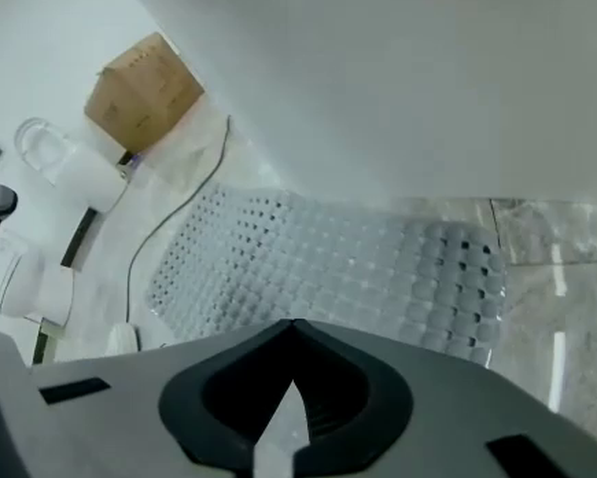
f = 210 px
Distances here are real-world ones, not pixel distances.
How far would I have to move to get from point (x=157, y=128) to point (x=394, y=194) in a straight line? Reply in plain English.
Roughly 66.0 in in a straight line.

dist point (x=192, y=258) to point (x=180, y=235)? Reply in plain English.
About 4.4 in, straight-line.

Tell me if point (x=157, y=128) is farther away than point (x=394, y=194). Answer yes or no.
yes

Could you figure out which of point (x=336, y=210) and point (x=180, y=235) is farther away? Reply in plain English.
Point (x=180, y=235).

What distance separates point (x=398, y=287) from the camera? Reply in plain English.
Its depth is about 9.8 in.

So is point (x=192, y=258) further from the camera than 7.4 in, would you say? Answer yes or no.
yes

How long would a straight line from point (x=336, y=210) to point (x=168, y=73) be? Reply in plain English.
Looks like 68.4 in.

